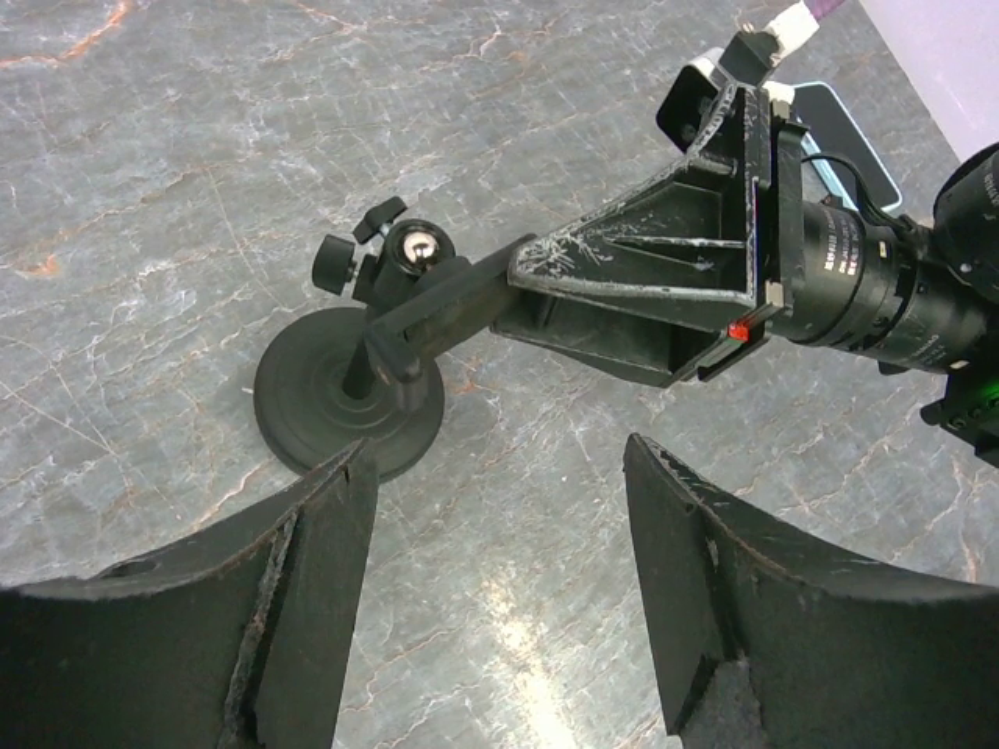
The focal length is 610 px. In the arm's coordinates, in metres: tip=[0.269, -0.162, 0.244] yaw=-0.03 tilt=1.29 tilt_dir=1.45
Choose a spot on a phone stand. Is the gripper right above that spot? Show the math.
Phone stand: at (347, 409)
Where the gripper would land: (394, 558)
Offset right in the image ≈ -0.035 m
Offset up in the image ≈ 0.080 m
Image right, in the arm's axes = (cos(yaw), sin(yaw)) = (cos(-0.03), sin(-0.03)) = (1.000, -0.030)
Image up, in the arm's axes = (-sin(yaw), cos(yaw)) = (0.030, 1.000)
Move = offset right · image right + offset up · image up = -0.035 · (1.000, -0.030) + 0.080 · (0.030, 1.000) = (-0.033, 0.081) m
Goal = tip + move = (0.269, -0.162) + (-0.033, 0.081) = (0.236, -0.081) m
Distance to move = √((-0.033)² + 0.081²) = 0.087 m
Lined up (within 0.02 m)? 0.087 ≥ 0.02, so no
